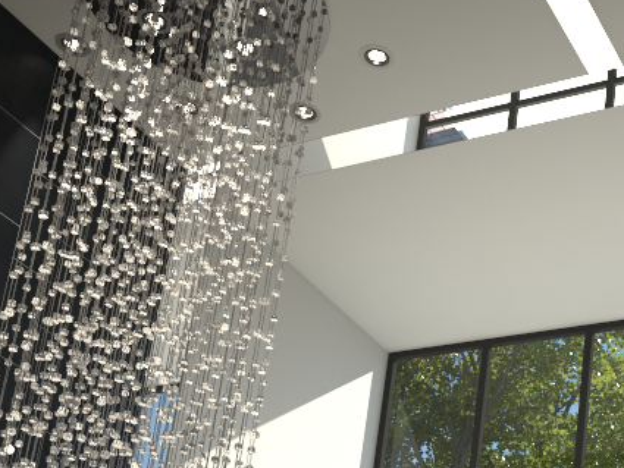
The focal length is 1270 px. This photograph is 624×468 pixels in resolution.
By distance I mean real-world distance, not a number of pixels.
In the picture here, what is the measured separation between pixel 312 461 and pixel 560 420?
6.12 feet

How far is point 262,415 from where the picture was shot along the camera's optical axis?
8.91 m

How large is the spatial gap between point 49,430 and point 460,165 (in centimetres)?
296

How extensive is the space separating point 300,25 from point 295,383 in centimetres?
291

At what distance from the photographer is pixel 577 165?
7.96m

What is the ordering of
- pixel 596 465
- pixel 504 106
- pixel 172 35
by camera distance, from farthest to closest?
pixel 596 465, pixel 504 106, pixel 172 35

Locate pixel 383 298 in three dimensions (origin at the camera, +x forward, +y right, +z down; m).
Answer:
(9.76, 0.53, 0.47)

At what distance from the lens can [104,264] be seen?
20.7 ft

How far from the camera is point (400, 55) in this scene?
7432 millimetres

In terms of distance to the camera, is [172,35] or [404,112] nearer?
[172,35]

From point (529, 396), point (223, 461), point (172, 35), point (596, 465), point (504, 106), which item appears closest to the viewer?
point (223, 461)

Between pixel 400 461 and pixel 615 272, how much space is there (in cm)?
231

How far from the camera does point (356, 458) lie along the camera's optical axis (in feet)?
32.2

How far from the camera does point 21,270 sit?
20.3ft

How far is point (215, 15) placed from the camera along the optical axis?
6.60 meters

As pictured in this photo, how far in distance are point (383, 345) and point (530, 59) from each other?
3677 millimetres

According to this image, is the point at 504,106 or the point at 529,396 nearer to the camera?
the point at 504,106

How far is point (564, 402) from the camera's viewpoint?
9352mm

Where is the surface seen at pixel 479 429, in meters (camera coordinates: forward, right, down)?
(9.62, 1.25, 1.43)

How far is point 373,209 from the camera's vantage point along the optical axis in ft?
28.7

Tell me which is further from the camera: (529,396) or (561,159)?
(529,396)

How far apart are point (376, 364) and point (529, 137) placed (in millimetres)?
3054

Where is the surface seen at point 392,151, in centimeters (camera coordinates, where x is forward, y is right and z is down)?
(819, 50, -49)
